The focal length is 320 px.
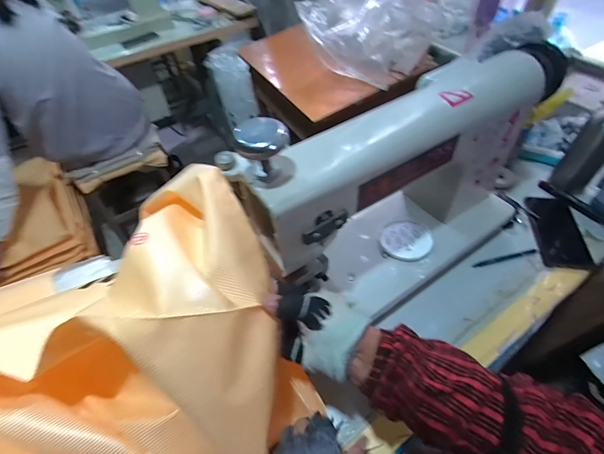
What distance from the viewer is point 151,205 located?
44.7 centimetres

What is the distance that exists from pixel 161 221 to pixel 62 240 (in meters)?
0.992

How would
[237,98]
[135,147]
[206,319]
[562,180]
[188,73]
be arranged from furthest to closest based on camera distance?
1. [188,73]
2. [237,98]
3. [135,147]
4. [562,180]
5. [206,319]

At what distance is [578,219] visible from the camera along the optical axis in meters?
0.652

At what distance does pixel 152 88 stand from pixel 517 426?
1.890m

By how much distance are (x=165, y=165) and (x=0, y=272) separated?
635mm

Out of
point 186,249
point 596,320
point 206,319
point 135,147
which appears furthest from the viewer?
point 135,147

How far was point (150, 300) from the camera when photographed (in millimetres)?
294

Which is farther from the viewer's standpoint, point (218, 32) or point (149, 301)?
point (218, 32)

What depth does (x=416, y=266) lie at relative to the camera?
543mm

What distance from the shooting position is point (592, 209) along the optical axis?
2.147 ft

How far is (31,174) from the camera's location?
126.7 cm

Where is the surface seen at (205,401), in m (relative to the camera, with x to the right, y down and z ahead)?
(-0.088, 0.159, 0.296)

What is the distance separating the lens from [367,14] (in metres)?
0.937

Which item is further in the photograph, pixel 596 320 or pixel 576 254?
pixel 576 254

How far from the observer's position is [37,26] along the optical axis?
0.902m

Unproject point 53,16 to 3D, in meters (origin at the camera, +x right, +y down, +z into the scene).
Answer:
(-0.728, -0.615, 0.946)

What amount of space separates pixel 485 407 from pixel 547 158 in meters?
0.692

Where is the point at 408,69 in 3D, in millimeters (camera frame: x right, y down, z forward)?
(350, -518, 1065)

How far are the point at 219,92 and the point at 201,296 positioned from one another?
60.03 inches

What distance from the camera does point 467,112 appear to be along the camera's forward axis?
1.379 feet

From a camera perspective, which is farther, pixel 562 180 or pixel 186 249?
pixel 562 180

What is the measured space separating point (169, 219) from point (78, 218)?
1160 mm
